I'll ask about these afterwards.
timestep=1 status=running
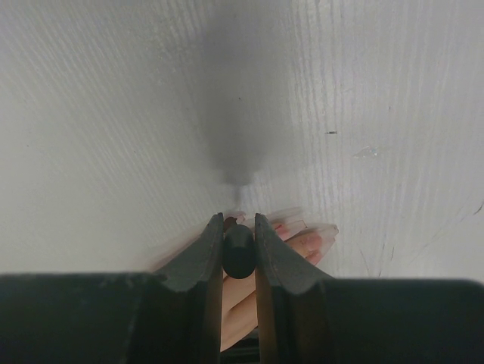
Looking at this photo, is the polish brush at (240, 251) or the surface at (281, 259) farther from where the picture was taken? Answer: the polish brush at (240, 251)
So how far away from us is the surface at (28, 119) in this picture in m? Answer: ~0.142 m
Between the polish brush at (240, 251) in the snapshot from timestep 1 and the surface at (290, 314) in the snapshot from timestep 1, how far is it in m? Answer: ~0.071 m
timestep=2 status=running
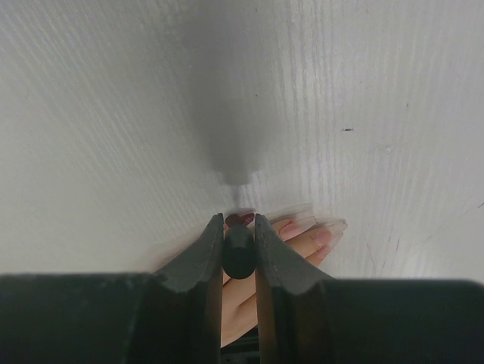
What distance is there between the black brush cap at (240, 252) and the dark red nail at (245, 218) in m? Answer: ~0.060 m
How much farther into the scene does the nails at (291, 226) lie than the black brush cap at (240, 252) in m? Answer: ~0.059 m
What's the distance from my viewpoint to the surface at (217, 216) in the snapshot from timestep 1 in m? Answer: ~0.140 m
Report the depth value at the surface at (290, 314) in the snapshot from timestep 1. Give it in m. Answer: ~0.050 m
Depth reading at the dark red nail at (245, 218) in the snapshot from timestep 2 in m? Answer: ~0.178 m
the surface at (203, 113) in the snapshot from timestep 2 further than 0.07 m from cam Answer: yep
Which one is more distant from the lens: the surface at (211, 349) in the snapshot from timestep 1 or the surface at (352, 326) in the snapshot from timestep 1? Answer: the surface at (211, 349) in the snapshot from timestep 1
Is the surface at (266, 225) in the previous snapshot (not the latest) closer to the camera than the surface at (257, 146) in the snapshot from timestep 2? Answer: yep
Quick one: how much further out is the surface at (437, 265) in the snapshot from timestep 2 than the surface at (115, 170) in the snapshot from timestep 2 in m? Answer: ~0.065 m
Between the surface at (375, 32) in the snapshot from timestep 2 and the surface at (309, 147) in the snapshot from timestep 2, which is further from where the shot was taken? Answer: the surface at (309, 147) in the snapshot from timestep 2
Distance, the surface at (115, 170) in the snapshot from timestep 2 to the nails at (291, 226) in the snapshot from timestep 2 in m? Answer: ~0.105 m
